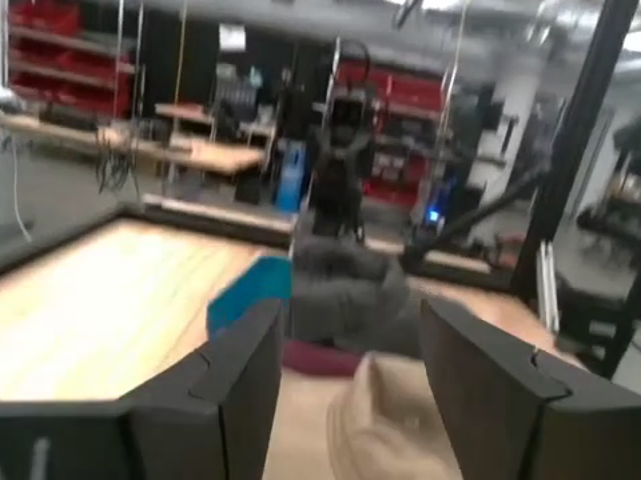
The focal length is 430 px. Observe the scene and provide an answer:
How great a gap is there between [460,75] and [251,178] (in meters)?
2.375

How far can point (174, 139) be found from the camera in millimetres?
2213

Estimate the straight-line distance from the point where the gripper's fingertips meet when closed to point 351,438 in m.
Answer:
0.148

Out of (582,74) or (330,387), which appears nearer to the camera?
(330,387)

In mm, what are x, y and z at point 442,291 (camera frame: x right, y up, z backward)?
(207, -87, -737)

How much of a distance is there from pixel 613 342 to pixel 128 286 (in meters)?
0.818

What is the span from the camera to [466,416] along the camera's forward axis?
0.081 m

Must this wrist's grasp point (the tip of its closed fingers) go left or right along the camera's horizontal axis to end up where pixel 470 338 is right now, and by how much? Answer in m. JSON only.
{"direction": "right", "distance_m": 0.019}

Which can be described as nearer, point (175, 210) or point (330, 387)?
point (330, 387)

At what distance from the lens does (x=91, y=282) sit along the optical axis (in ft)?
1.694

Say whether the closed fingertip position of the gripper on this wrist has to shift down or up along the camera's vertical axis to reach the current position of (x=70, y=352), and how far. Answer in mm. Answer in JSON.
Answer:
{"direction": "down", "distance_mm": 82}

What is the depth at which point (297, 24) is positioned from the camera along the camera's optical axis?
12.548ft

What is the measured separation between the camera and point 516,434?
6.6 cm

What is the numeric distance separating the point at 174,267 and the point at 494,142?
346.8 centimetres

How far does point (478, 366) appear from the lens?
3.02 inches

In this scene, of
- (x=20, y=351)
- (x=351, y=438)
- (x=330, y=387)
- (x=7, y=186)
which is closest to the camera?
(x=351, y=438)

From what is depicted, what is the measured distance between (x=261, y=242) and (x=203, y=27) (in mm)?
3577

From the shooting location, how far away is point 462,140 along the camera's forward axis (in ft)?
11.737

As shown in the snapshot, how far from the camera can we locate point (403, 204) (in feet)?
12.121

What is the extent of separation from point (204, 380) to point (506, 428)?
4.8 cm

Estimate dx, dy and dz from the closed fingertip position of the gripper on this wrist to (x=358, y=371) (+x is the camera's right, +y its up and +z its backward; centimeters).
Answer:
(1.4, -5.8, -14.7)

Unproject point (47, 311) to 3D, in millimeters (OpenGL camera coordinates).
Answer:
(-282, -74, -439)

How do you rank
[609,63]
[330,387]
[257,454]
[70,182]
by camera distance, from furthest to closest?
[70,182] → [609,63] → [330,387] → [257,454]

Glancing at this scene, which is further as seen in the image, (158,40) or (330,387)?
(158,40)

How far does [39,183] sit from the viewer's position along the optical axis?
3.223 meters

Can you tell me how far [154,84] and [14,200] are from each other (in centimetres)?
171.3

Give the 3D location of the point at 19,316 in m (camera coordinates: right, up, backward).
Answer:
(-0.297, -0.076, -0.418)
